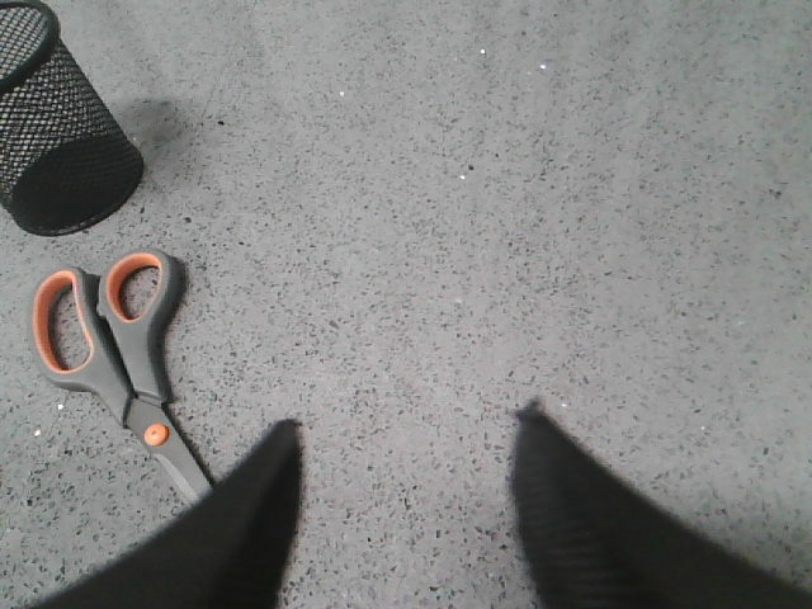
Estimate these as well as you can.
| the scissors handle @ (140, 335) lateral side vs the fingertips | left |
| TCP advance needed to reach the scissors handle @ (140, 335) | 18.2 centimetres |
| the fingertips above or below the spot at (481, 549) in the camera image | above |
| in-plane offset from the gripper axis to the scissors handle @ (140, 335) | 13.1 centimetres to the left, 5.7 centimetres down |
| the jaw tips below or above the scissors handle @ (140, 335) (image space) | below |
